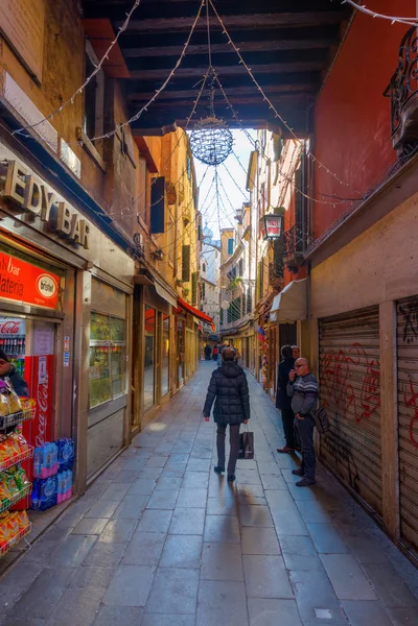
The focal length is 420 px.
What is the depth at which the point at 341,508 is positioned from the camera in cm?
513

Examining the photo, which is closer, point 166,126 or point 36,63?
point 36,63

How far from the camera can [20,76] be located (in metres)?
4.32

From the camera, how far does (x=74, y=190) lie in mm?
5395

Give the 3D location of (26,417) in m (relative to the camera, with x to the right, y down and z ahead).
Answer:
(-1.71, 0.99, 3.92)

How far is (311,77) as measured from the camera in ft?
27.1

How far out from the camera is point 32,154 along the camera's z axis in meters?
4.29

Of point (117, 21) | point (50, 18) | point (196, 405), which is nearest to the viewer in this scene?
point (50, 18)

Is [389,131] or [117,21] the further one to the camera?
[117,21]

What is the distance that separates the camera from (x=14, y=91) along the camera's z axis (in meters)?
4.14

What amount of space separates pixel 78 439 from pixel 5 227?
9.66 feet

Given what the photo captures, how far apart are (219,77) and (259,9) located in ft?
5.64

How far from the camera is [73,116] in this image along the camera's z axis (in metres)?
5.89

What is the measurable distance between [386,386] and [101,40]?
22.1 ft

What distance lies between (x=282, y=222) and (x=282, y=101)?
3.52m

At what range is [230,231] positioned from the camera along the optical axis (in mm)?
54188

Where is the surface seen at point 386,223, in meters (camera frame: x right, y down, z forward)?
(1.93, -0.97, 4.54)

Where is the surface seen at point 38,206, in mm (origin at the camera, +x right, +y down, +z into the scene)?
(-1700, -1065, 4152)

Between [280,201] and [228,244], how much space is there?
141 feet

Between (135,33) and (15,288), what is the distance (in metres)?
5.14

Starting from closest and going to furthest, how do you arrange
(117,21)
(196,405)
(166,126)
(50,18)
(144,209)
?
(50,18), (117,21), (166,126), (144,209), (196,405)

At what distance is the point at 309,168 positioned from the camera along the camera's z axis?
8977 millimetres

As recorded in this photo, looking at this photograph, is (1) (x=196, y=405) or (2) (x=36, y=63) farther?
(1) (x=196, y=405)
